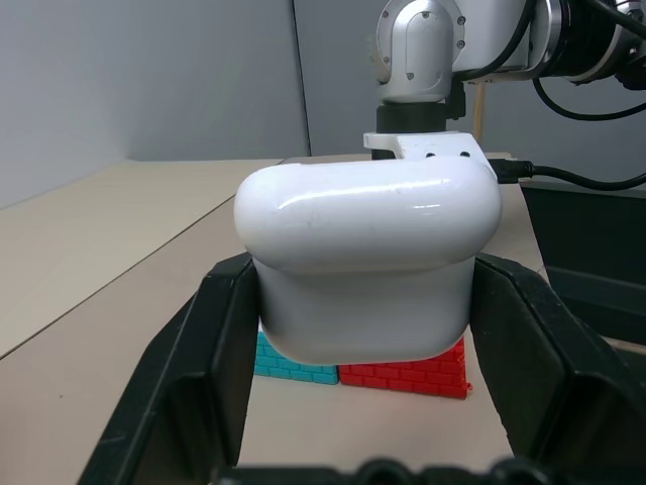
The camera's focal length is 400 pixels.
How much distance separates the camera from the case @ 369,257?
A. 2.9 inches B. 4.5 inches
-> A
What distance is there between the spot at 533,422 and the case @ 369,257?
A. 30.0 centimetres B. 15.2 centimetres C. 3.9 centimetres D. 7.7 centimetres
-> C
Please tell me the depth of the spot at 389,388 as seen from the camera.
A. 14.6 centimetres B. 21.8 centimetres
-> B
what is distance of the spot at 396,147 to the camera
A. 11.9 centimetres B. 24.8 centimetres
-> B
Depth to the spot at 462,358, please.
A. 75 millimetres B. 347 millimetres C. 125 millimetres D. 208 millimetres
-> D
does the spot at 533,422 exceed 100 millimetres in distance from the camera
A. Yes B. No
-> B
